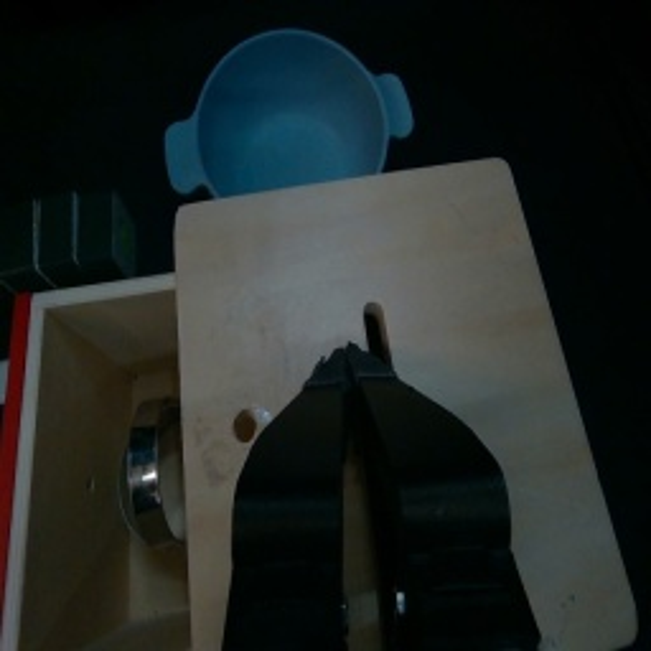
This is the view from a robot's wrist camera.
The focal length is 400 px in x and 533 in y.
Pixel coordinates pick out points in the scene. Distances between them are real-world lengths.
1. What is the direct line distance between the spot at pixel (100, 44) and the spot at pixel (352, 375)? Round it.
About 0.37 meters.
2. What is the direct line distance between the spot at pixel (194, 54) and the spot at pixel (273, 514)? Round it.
About 0.37 meters.
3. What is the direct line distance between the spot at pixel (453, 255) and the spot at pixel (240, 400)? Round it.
About 0.09 meters.
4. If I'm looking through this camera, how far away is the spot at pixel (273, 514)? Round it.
The spot at pixel (273, 514) sits about 0.07 meters away.
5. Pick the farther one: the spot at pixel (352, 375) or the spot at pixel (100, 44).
Looks like the spot at pixel (100, 44).
